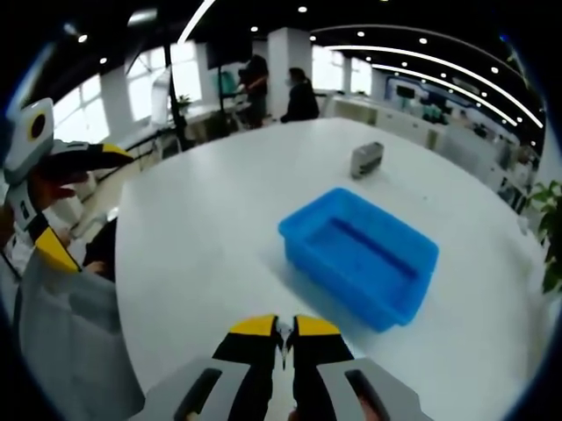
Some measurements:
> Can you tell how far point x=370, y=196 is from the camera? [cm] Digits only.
33.8
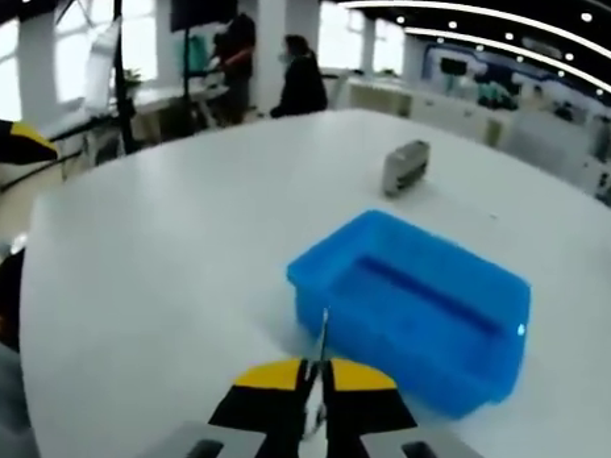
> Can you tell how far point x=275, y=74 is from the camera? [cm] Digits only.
308.9
